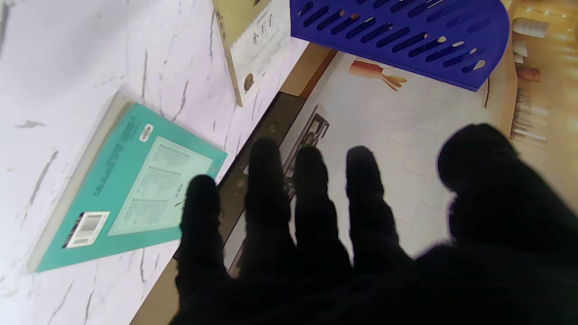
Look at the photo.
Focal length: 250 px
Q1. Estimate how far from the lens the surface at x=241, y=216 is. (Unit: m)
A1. 0.556 metres

